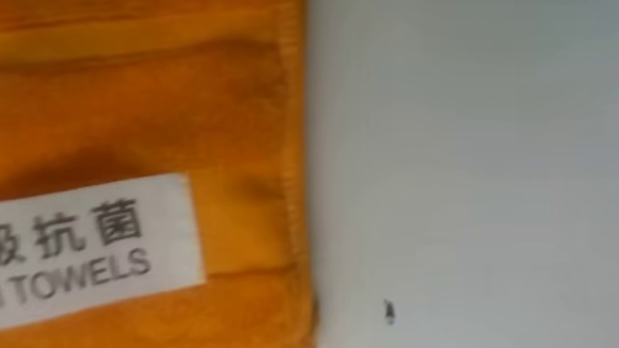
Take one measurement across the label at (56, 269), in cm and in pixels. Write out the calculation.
Actual size ≈ 3.0 cm
Endpoints: (45, 194), (64, 314)
Size in pixels = sqrt((64 - 45)^2 + (314 - 194)^2) = 121 px
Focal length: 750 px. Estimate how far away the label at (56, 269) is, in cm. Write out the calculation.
Distance = focal length * actual size / size in pixels = 750 * 3.0 / 121 = 18.6 cm
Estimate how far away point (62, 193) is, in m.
0.175
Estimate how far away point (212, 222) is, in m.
0.184
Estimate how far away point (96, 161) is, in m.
0.178
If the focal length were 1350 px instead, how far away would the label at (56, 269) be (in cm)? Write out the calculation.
Distance = focal length * actual size / size in pixels = 1350 * 3.0 / 121 = 33.5 cm
